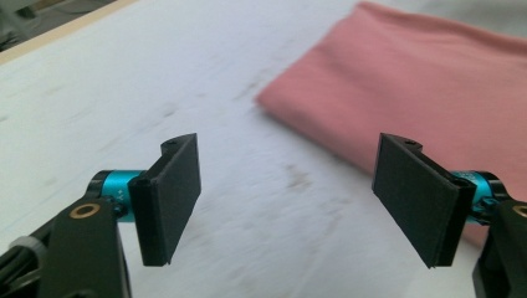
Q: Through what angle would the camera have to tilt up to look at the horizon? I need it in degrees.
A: 52
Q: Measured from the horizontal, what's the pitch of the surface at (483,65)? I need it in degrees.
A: 9
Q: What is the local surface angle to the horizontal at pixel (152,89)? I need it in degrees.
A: 0
